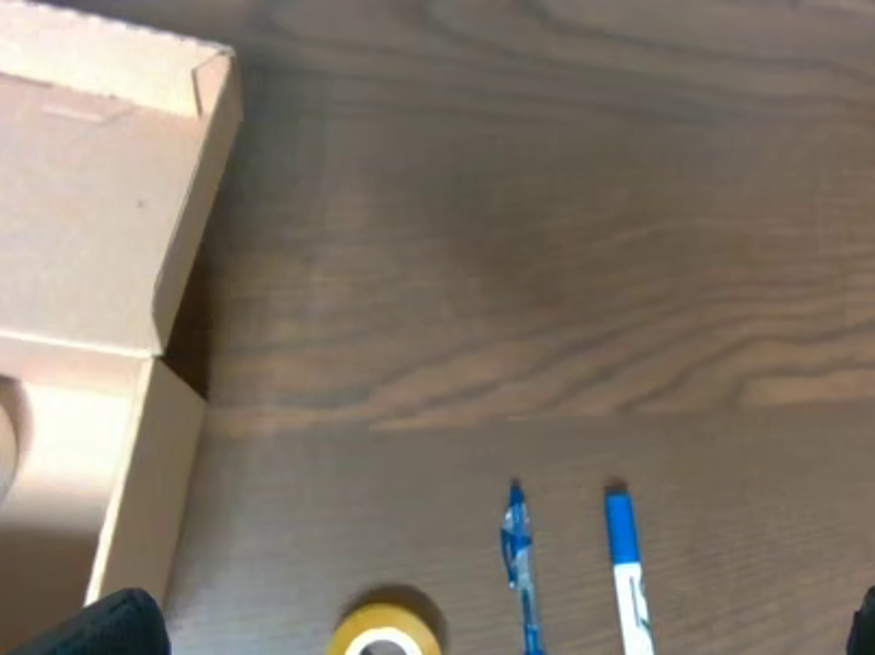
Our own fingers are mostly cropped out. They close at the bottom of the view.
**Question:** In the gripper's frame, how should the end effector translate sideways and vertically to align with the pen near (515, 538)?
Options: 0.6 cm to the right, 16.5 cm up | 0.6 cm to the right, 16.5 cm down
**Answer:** 0.6 cm to the right, 16.5 cm down

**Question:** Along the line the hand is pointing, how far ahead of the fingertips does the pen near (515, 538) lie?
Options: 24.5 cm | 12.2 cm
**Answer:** 24.5 cm

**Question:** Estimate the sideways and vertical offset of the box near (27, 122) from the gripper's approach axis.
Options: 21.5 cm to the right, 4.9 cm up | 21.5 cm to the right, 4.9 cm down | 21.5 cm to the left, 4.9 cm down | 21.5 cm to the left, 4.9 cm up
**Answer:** 21.5 cm to the left, 4.9 cm up

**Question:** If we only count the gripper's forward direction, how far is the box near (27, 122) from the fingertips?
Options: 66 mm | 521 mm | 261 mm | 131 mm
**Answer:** 261 mm

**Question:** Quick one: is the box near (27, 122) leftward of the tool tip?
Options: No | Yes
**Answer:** Yes

